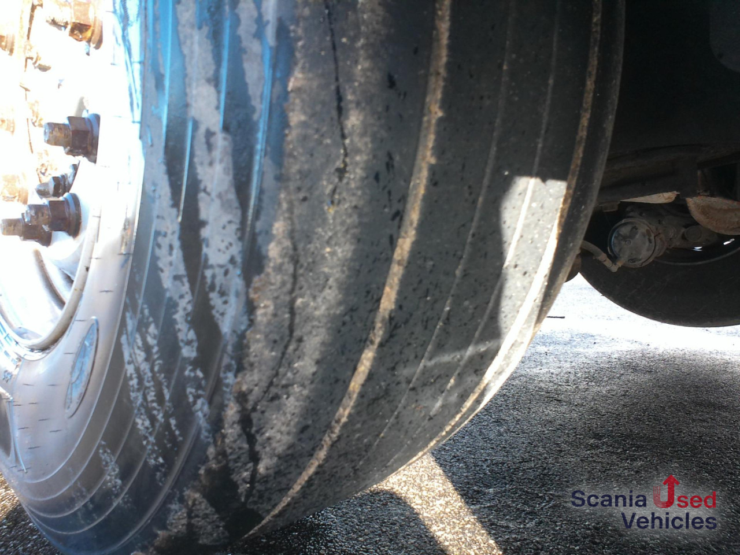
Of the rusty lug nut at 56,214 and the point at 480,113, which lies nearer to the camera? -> The point at 480,113
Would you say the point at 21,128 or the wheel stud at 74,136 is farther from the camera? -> The point at 21,128
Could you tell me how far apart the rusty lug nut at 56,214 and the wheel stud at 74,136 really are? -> 128 mm
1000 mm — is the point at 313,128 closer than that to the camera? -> Yes
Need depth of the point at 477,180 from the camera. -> 525 mm
